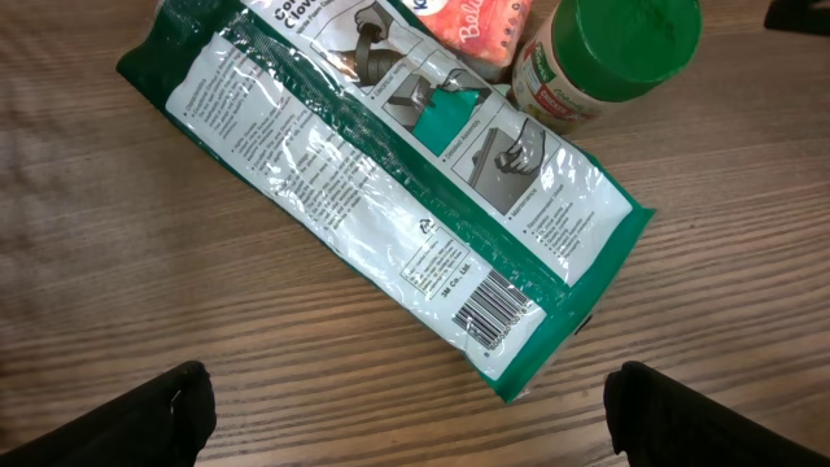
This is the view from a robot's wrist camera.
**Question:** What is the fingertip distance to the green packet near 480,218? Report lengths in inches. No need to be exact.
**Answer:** 5 inches.

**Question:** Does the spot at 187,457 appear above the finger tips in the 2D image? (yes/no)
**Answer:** No.

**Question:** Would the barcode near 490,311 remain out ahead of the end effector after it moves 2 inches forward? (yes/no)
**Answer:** Yes.

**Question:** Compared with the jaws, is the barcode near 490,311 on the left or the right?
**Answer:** Right.

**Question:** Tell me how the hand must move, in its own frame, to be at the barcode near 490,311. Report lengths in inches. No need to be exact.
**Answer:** Right: 2 inches; down: 3 inches; forward: 5 inches.

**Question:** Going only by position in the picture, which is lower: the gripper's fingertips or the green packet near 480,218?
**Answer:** The gripper's fingertips.

